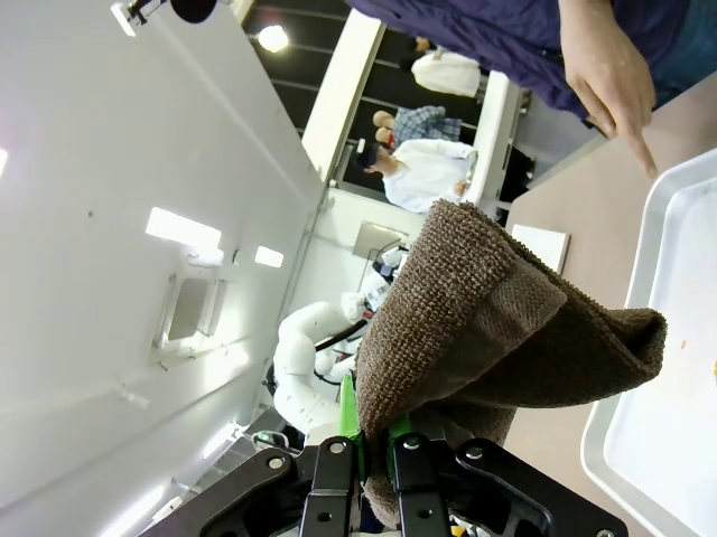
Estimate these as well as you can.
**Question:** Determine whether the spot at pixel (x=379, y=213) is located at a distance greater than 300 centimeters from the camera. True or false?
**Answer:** true

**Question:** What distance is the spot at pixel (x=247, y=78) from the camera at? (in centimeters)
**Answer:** 285.9 centimeters

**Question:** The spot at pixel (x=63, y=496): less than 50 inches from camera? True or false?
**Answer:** false

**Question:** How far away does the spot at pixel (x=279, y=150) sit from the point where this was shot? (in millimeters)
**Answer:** 3965 millimeters

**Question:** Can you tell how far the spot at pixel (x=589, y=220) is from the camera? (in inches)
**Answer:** 24.1 inches

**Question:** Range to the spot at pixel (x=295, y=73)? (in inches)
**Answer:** 216.1 inches

